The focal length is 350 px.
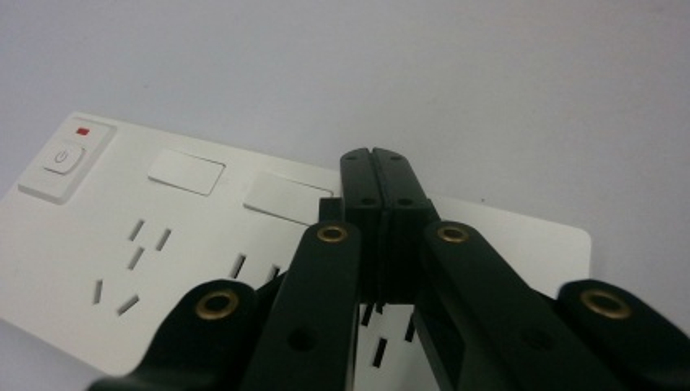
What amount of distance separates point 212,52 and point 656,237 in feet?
0.74

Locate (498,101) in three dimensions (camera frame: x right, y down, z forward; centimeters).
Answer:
(6.8, -4.2, 15.7)

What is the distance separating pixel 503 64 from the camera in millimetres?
166

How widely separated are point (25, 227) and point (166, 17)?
159 mm

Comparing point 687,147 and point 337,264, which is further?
point 687,147

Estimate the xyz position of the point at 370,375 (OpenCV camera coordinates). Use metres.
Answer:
(0.007, 0.050, 0.097)

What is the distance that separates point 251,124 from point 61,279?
9.9 cm

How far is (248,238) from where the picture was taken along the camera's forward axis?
0.12 metres

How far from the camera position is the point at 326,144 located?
0.16 m

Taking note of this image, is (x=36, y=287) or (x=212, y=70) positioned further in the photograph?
(x=212, y=70)

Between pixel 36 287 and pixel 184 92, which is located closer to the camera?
pixel 36 287

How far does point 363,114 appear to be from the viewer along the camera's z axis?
166 millimetres

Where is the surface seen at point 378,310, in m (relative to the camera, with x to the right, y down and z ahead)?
(0.009, 0.030, 0.091)

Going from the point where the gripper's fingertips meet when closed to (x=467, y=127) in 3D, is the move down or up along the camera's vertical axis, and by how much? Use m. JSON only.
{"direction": "up", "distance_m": 0.031}

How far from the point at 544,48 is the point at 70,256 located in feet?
0.72

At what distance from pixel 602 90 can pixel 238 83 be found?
0.568 feet

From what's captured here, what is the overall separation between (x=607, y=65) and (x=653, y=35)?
2.8cm

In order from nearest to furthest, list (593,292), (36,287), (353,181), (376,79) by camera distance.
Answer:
1. (593,292)
2. (353,181)
3. (36,287)
4. (376,79)

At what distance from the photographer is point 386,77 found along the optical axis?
174mm

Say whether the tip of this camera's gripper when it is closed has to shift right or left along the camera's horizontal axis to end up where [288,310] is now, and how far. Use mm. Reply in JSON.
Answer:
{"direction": "left", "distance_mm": 19}

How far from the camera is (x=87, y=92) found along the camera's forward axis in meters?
0.21

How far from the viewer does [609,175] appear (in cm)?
13.3

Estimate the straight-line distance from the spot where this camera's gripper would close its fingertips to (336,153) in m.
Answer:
0.05

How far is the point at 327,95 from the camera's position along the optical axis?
175 mm

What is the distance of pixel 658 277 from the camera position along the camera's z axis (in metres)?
0.12

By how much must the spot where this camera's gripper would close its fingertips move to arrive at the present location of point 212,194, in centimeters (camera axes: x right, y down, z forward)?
(-5.9, -0.2, 2.0)

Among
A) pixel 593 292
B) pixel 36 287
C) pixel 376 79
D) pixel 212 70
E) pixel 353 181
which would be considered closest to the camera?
pixel 593 292
